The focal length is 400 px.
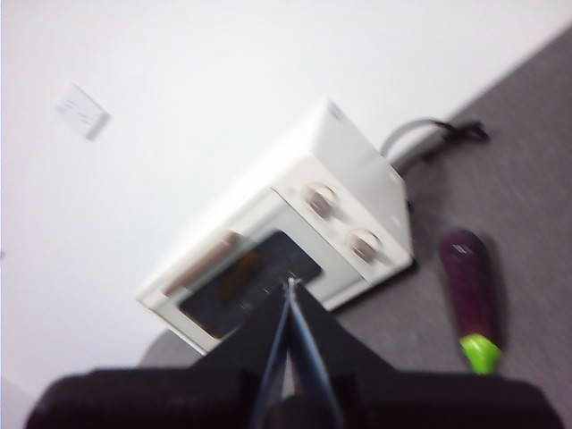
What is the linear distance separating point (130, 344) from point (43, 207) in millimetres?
452

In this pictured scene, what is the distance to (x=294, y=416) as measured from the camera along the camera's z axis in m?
0.074

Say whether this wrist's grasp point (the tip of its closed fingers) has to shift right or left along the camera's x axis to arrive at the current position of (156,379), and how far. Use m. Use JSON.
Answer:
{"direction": "left", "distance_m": 0.018}

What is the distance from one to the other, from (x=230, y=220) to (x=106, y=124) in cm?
50.1

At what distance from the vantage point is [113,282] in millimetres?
1052

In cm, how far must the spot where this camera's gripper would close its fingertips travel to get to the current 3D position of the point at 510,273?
33.2

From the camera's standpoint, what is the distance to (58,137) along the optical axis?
861mm

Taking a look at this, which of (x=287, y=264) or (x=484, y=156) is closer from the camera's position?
(x=287, y=264)

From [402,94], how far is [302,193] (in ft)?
1.368

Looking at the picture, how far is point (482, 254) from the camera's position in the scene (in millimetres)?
404

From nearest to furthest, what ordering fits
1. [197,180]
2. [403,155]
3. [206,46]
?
[206,46]
[403,155]
[197,180]

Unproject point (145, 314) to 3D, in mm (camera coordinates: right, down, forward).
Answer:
(-401, 274, 1097)

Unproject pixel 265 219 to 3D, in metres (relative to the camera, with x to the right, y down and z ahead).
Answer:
(-0.032, 0.007, 0.478)

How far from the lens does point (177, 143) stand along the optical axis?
84.0cm

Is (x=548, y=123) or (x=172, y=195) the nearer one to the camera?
(x=548, y=123)

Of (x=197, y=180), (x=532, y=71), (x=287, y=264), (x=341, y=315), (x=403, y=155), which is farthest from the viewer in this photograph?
(x=197, y=180)

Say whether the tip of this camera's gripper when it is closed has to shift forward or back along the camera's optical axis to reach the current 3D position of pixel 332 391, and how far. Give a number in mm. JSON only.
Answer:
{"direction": "back", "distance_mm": 63}

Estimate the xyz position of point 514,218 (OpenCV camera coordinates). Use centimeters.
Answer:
(24.1, 0.6, 44.2)

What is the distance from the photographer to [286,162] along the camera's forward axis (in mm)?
471

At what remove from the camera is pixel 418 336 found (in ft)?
1.369

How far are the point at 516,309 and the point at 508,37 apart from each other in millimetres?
543

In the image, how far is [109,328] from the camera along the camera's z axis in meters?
1.133

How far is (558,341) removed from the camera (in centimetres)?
30.8

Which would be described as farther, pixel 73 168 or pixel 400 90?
pixel 73 168

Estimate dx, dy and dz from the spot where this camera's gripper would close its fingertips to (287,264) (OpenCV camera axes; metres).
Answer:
(-0.007, 0.040, 0.377)

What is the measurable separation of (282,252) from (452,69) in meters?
0.487

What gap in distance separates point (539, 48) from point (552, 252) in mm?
491
